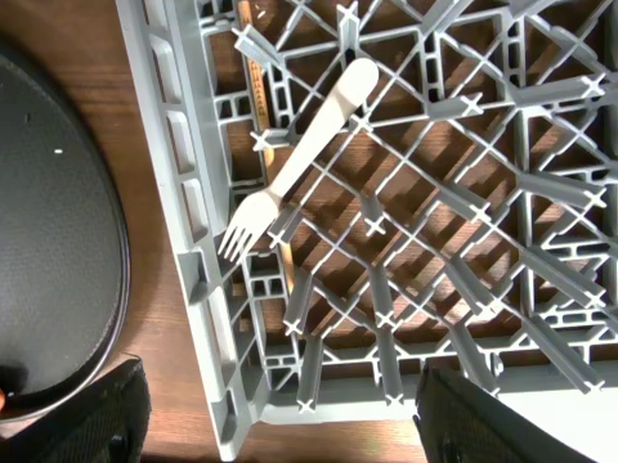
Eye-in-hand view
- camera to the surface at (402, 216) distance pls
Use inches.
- 12 in
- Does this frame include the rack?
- yes
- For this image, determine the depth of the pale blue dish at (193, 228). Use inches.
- no pale blue dish visible
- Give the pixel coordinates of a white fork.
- (300, 154)
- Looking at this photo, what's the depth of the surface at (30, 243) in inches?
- 14 in
